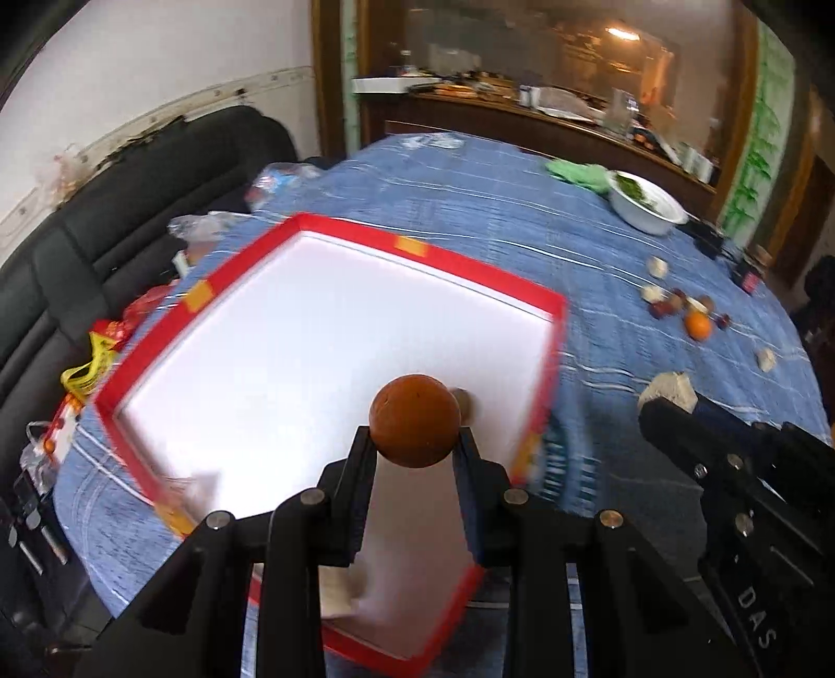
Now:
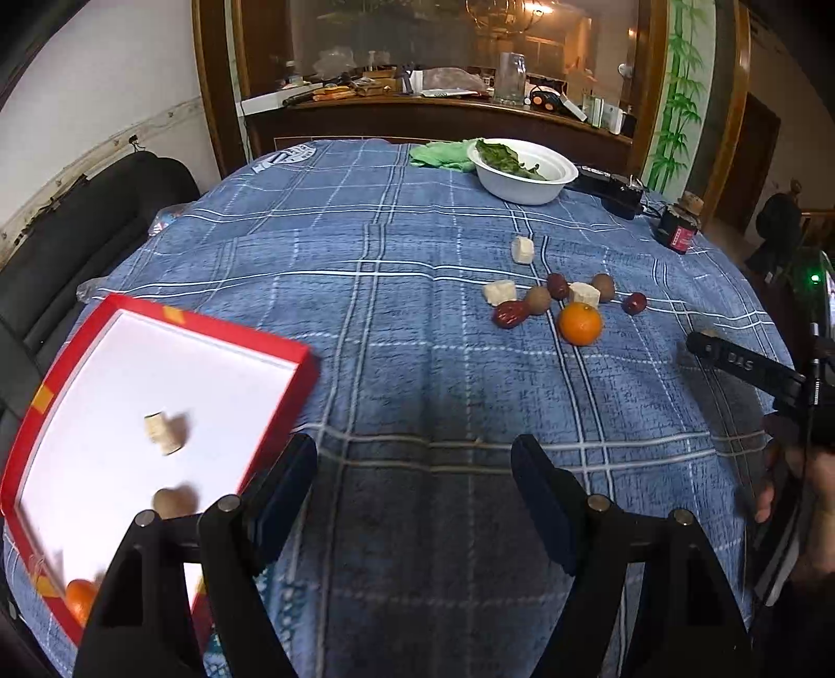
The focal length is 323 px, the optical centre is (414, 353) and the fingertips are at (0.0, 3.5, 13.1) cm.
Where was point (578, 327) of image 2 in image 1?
[698, 328]
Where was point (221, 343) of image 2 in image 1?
[463, 282]
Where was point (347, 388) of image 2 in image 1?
[577, 335]
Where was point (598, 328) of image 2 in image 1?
[708, 332]
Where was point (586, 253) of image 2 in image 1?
[691, 279]
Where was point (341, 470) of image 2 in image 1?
[585, 388]
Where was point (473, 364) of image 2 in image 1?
[643, 336]
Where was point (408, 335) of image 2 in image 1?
[603, 308]
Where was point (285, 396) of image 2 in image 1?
[551, 332]
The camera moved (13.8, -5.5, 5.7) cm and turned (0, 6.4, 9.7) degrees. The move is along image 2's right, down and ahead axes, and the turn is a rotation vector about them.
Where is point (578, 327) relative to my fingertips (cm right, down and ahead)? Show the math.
Match in image 1: (698, 328)
Lens distortion: too large to triangulate
Depth: about 20.2 cm
Right of the camera: about 11.4 cm
Down from the camera: about -1.8 cm
From the fingertips = (right, down, depth) - fingertips = (11.4, -1.8, 20.2) - (0.0, 3.5, 13.1) = (11.4, -5.3, 7.1) cm
Between the fingers? no
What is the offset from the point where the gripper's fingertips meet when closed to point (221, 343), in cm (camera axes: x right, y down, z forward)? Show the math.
Match in image 1: (463, 282)
Lens distortion: too large to triangulate
Depth: about 20.2 cm
Right of the camera: about -13.8 cm
Down from the camera: about -0.7 cm
From the fingertips = (right, down, depth) - fingertips = (-13.8, -0.7, 20.2) - (0.0, 3.5, 13.1) = (-13.8, -4.2, 7.1) cm
Between the fingers? no
